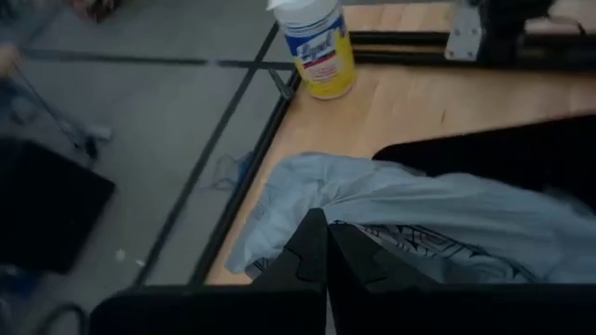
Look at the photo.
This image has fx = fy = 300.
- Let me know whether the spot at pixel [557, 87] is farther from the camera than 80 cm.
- No
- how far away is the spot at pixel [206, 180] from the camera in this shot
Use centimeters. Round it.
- 181 cm
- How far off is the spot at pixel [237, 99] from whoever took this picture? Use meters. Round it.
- 2.08 m
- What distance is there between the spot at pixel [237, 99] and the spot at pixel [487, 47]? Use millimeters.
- 1757 mm
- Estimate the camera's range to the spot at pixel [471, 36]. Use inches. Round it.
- 21 in
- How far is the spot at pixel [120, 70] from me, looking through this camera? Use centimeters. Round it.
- 276 cm
